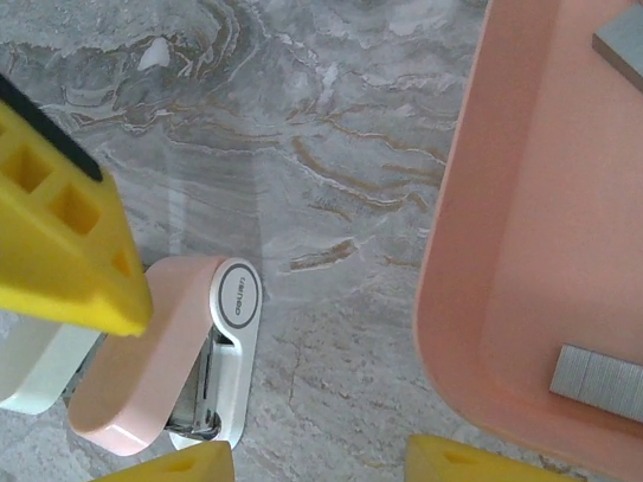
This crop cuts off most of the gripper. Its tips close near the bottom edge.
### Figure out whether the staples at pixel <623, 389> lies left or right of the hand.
Right, as far as I can tell.

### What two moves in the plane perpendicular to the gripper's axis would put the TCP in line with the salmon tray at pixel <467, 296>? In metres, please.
Shift 0.037 m to the right and 0.020 m up.

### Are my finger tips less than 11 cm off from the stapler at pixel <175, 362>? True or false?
true

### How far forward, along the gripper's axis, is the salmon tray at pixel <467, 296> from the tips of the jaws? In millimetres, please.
About 34 mm along the axis.

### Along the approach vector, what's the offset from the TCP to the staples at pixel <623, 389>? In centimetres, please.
Something like 1.4 cm.

